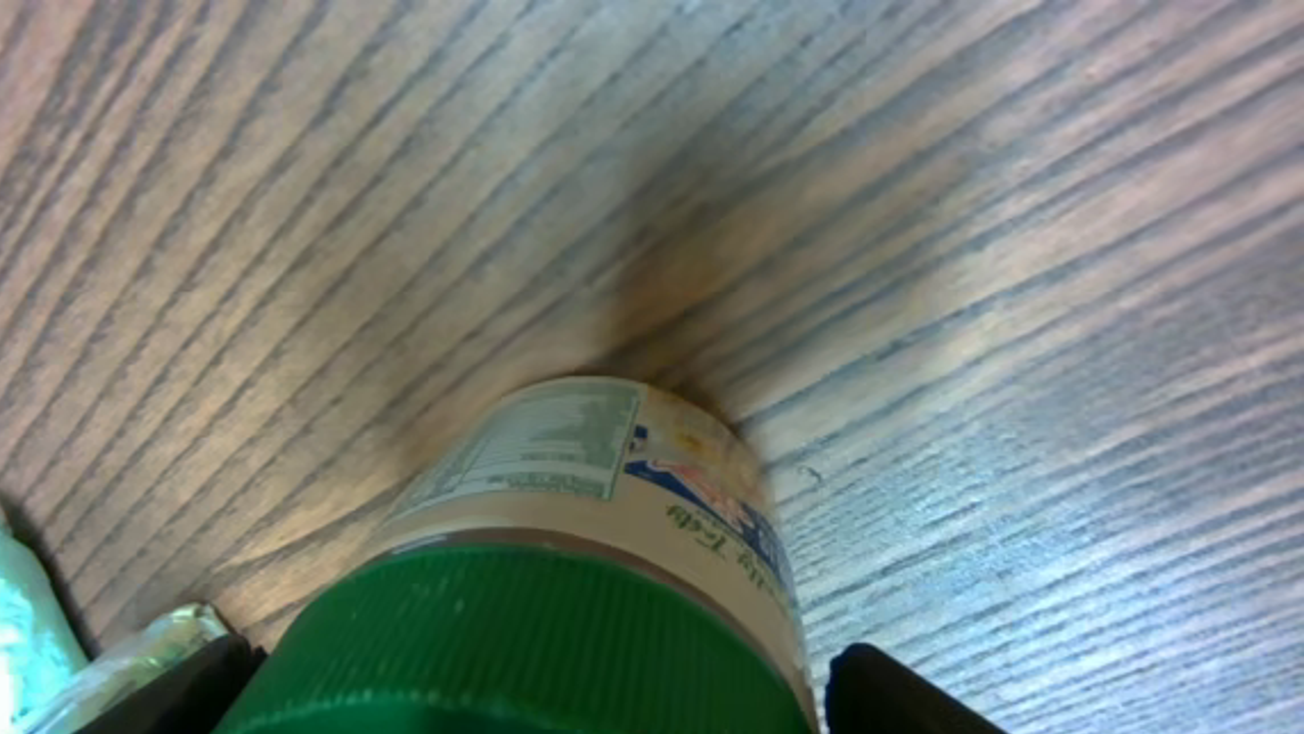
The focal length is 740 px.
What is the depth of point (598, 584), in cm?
7.2
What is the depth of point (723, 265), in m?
0.124
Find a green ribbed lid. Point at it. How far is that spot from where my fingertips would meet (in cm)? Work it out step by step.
Where the fingertips would meet: at (566, 678), depth ≈ 9.5 cm
Green ribbed lid: at (500, 682), depth ≈ 6.0 cm
Forward = object depth − fingertip depth = 6.0 − 9.5 = -3.5 cm
Right of the fingertips ≈ -0.5 cm
Down from the fingertips ≈ -1.2 cm
Total distance = √(forward² + right² + down²) = √((-3.5)² + (-0.5)² + (-1.2)²) = 3.7 cm
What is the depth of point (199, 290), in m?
0.143
